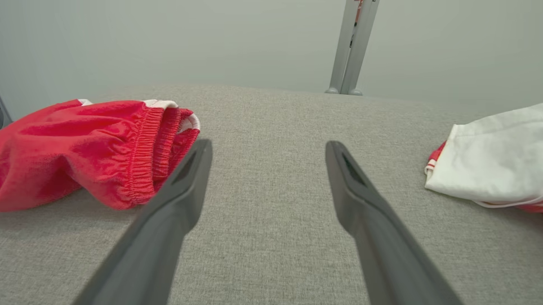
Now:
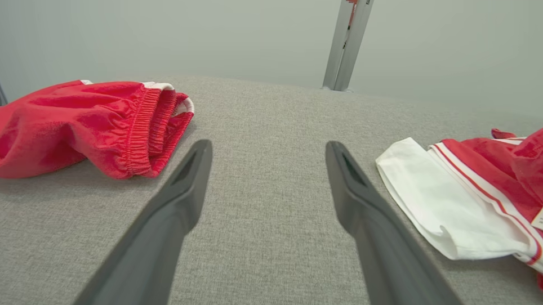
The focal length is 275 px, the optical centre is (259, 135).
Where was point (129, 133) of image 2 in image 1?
[131, 159]
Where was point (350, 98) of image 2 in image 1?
[362, 103]
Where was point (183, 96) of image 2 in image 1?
[188, 112]
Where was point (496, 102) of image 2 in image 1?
[510, 97]
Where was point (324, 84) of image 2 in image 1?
[331, 85]
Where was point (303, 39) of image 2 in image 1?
[308, 40]
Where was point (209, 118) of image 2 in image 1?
[216, 133]
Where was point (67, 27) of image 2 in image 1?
[66, 38]
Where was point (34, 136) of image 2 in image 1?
[27, 170]
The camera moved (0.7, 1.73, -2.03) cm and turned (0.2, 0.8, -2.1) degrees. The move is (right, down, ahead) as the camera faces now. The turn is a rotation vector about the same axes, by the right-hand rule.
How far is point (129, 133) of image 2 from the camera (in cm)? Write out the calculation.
In image 1: (131, 159)
Lens distortion: small
With the camera's turn undone = (131, 159) rotated by (-0.2, -0.8, 2.1) degrees = (125, 155)
Disparity in y = 155 - 133 = 22 px
Pixels from centre = 155 - 135 = 20 px
Depth = (focal length × move down - pixels from centre × move ahead) / disparity = (275 × 1.73 - 20 × (-2.03)) / 22 = (475.75 - (-40.6)) / 22 = 516.35 / 22 = 23.5 cm
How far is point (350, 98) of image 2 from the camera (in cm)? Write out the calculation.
In image 1: (362, 103)
Lens distortion: small
With the camera's turn undone = (362, 103) rotated by (-0.2, -0.8, 2.1) degrees = (359, 108)
Disparity in y = 108 - 98 = 10 px
Pixels from centre = 108 - 135 = -27 px
Depth = (focal length × move down - pixels from centre × move ahead) / disparity = (275 × 1.73 - (-27) × (-2.03)) / 10 = (475.75 - 54.81) / 10 = 420.94 / 10 = 42.1 cm
